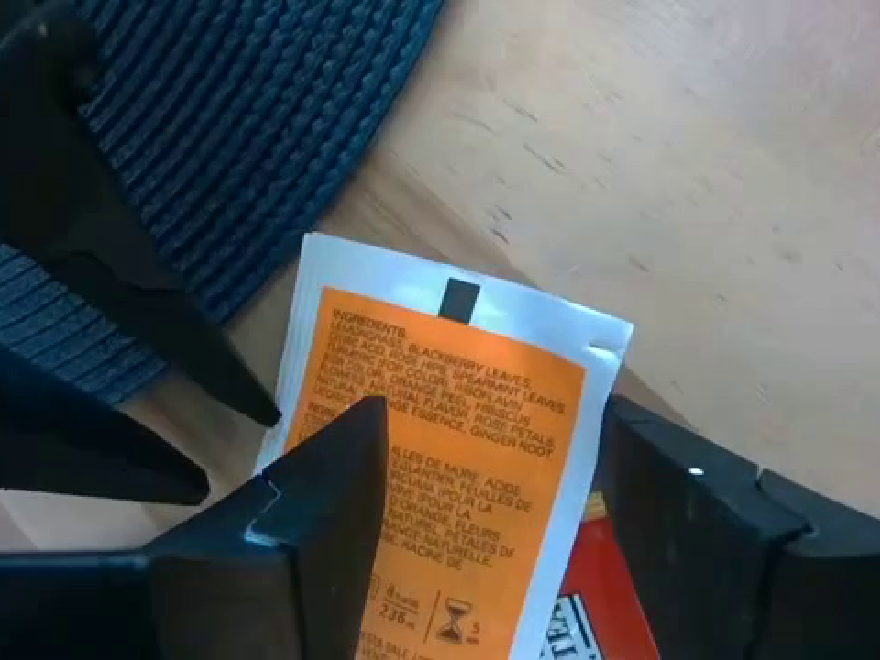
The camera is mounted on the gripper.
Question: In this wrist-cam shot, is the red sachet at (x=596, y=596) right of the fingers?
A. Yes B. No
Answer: A. Yes

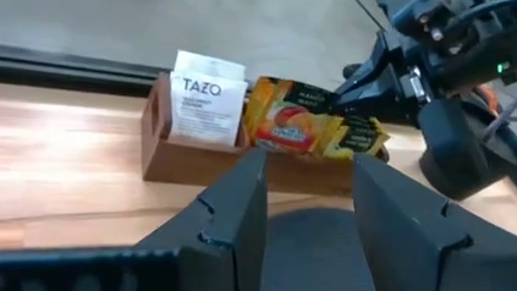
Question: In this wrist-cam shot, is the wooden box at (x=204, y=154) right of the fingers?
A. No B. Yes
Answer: A. No

